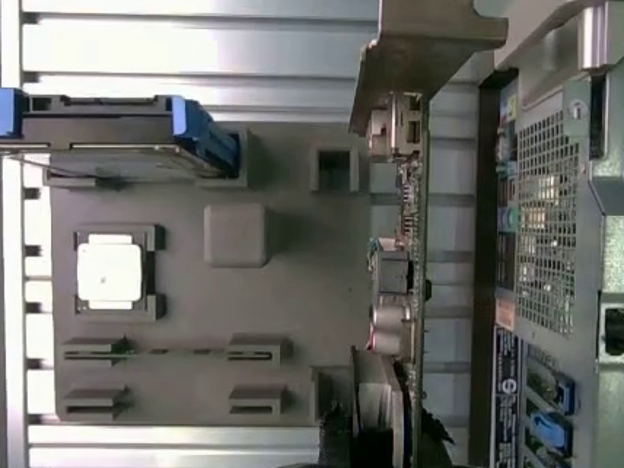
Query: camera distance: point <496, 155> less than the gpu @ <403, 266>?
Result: no
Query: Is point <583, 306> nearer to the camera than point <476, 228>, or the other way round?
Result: point <583, 306>
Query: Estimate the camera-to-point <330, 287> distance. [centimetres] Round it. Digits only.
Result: 40
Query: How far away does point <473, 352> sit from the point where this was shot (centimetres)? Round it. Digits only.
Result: 39
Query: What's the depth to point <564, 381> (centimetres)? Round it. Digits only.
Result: 26
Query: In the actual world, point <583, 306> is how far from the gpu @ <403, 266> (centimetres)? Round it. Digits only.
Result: 14
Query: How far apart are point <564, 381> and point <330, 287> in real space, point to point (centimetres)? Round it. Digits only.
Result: 18
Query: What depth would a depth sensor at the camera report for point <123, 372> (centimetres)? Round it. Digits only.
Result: 40
